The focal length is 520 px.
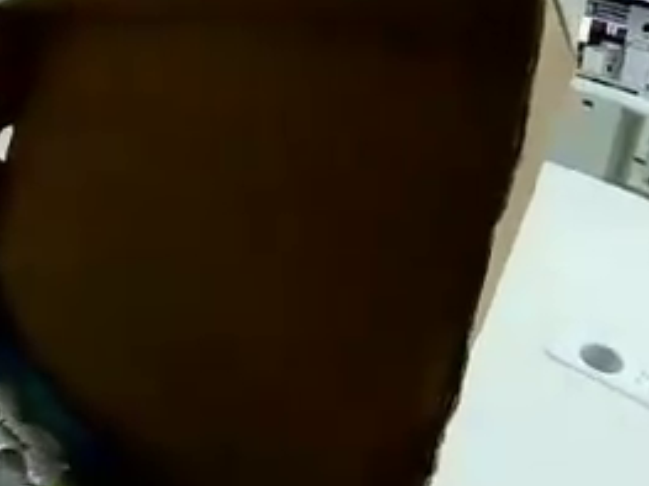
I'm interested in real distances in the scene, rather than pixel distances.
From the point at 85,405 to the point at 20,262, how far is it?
92mm

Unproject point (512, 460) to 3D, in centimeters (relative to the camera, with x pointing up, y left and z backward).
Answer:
(-13.1, -11.4, -28.3)

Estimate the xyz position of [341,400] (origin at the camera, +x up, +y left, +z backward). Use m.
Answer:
(-0.042, -0.004, -0.134)

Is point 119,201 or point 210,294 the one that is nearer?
point 210,294

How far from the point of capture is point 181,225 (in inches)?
6.69

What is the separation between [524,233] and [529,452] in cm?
36.5

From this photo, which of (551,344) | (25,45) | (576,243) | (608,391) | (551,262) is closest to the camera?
(25,45)

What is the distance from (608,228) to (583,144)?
244.3cm

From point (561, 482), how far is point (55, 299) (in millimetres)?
300

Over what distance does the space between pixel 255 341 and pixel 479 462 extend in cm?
20.0

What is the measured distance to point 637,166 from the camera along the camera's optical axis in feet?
9.07

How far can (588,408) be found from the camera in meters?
0.33

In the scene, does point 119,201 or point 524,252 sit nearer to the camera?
point 119,201

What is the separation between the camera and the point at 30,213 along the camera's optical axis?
0.24 metres

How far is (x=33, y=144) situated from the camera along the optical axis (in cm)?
24.5

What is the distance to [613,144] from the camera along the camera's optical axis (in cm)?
265.1

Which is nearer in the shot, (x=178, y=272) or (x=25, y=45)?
(x=178, y=272)

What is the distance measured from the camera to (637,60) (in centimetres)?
431.0

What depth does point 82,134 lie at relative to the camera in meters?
0.21

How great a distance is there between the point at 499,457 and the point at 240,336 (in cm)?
21.1

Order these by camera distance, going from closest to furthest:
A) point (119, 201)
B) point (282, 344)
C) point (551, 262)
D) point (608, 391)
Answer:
point (282, 344) < point (119, 201) < point (608, 391) < point (551, 262)

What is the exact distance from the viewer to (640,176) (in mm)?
2635

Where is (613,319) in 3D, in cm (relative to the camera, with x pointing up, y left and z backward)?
(-6.6, -27.3, -43.6)
